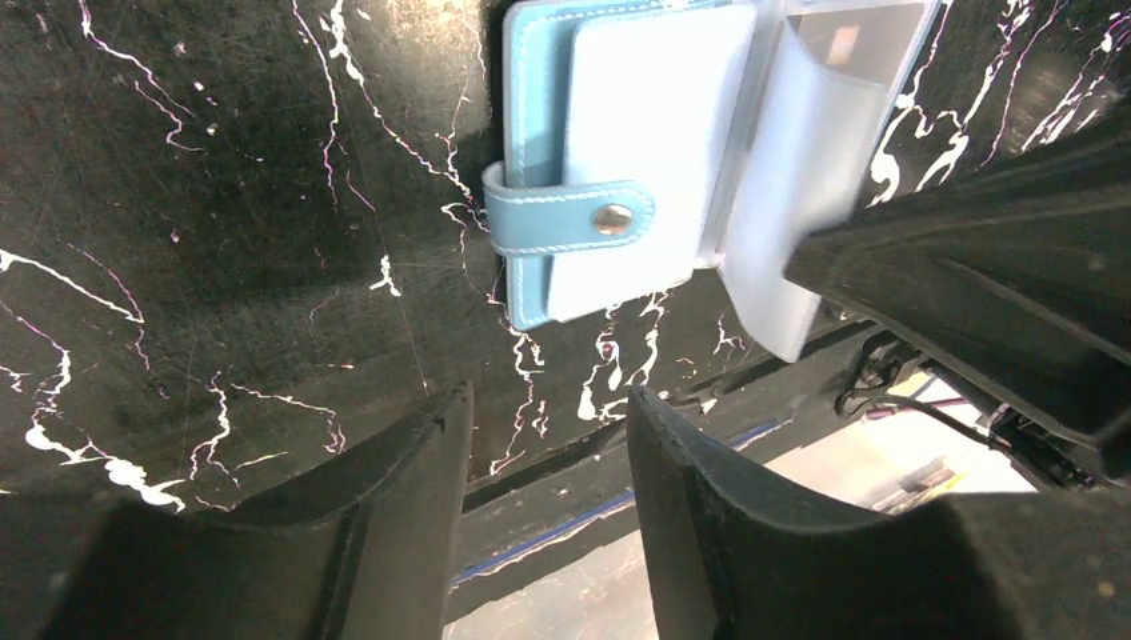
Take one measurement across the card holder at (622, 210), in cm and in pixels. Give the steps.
Physical size: about 9.5 cm
Edge pixels: (504, 140), (861, 179)
Apparent size = sqrt((861 - 504)^2 + (179 - 140)^2) = 359 px
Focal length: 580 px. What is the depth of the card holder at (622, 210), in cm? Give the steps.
Distance = focal length * physical size / apparent size = 580 * 9.5 / 359 = 15.3 cm
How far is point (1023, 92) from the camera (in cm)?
26.1
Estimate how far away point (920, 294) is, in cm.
14.5
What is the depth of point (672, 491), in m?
0.091
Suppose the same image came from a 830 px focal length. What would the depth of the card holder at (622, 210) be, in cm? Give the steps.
Distance = focal length * physical size / apparent size = 830 * 9.5 / 359 = 22.0 cm
